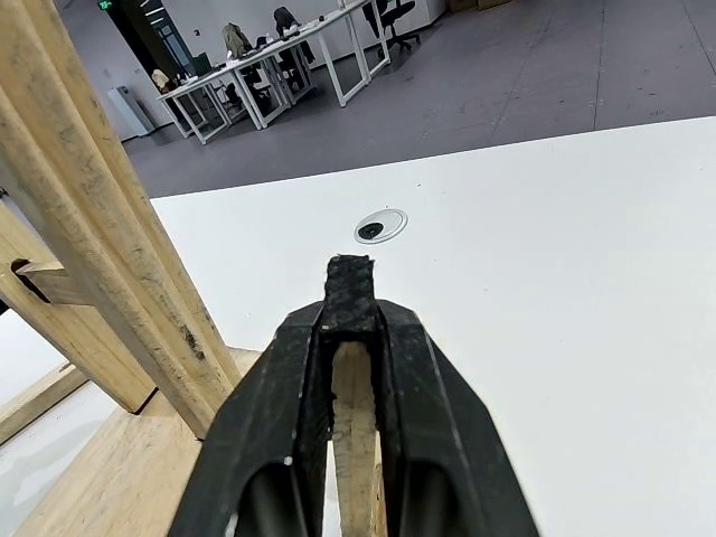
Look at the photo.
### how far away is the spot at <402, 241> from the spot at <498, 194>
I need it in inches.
About 3.9 in, straight-line.

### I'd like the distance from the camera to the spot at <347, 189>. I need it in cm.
The camera is 44.4 cm from the spot at <347, 189>.

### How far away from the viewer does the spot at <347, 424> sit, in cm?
It's roughly 8.6 cm from the lens.

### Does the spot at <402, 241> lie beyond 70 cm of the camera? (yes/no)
No.

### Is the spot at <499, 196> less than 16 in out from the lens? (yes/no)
Yes.

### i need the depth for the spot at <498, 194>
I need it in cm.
Around 31.9 cm.

